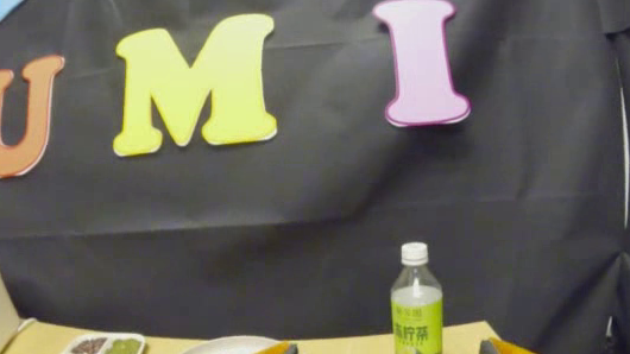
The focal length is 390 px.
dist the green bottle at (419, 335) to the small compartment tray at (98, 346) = 53 cm
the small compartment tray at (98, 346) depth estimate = 51 cm
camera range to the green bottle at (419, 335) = 38 cm
